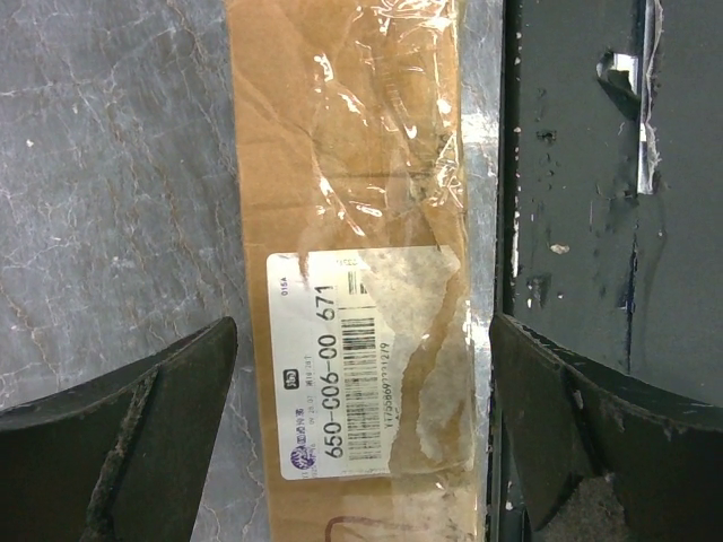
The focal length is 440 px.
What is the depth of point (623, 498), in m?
0.072
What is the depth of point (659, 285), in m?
0.220
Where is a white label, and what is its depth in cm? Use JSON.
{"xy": [332, 339], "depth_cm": 14.2}
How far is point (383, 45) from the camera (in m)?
0.135
